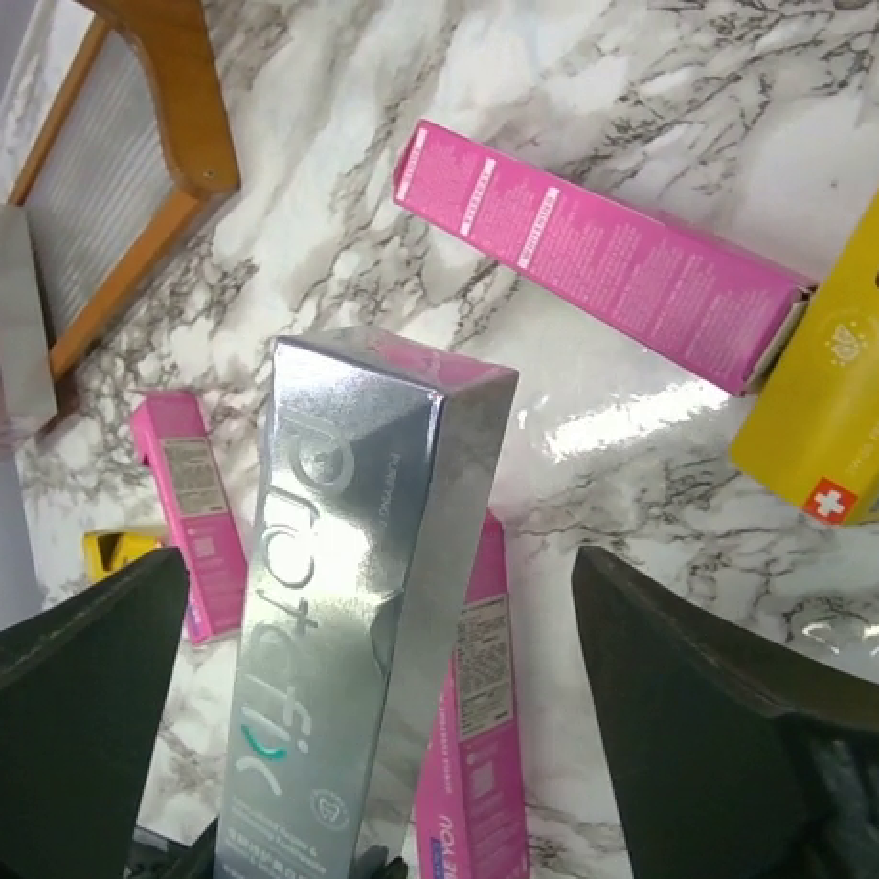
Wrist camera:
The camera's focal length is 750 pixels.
which direction does the long silver-grey toothpaste carton at pixel (387, 426) need to be dragged to reach the pink carton at pixel (701, 301), right or left?
=> right
Which horizontal direction must the long magenta-pink carton at pixel (169, 429) itself travel to be centred in the picture?
=> right
Answer farther or closer: relative to the camera, which way must the long magenta-pink carton at pixel (169, 429) move to reach the long silver-grey toothpaste carton at pixel (387, 426)?
=> closer
quick depth q: does the pink carton at pixel (701, 301) need to go farther from the cam or closer to the cam to get to the long magenta-pink carton at pixel (169, 429)?
=> farther
